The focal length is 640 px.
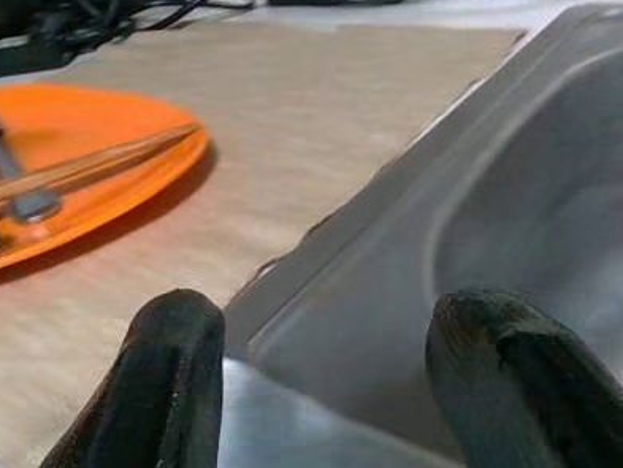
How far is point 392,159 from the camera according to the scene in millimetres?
288

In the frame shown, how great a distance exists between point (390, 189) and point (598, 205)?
20.2 cm

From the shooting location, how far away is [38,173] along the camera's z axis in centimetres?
28.4

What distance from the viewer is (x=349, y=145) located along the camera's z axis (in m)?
0.307

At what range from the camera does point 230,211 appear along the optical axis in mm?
266

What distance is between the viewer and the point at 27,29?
1.752 feet

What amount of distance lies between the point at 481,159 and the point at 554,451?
23.1 centimetres

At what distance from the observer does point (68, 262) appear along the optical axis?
0.247 metres

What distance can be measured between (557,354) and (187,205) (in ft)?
0.718

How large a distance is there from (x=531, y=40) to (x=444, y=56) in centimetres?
5.4

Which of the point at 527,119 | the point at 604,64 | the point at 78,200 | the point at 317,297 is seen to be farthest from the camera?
the point at 604,64

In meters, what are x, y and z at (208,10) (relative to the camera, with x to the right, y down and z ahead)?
(-0.097, -0.208, 0.590)

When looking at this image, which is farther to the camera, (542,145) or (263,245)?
(542,145)

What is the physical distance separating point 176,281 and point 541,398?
0.569 feet

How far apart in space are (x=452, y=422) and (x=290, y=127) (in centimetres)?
25.7

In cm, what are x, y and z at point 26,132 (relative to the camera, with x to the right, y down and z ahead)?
(-17.5, -6.2, 37.8)

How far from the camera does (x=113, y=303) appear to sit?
220 millimetres

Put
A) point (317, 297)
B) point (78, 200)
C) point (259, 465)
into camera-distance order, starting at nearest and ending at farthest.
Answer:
point (259, 465) < point (317, 297) < point (78, 200)

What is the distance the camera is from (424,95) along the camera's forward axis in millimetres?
350

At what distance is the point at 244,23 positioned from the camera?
55.0cm

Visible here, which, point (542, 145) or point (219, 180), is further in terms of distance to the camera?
point (542, 145)

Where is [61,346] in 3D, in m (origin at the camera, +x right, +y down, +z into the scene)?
(-0.084, 0.038, 0.204)

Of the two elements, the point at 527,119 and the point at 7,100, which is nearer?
the point at 527,119
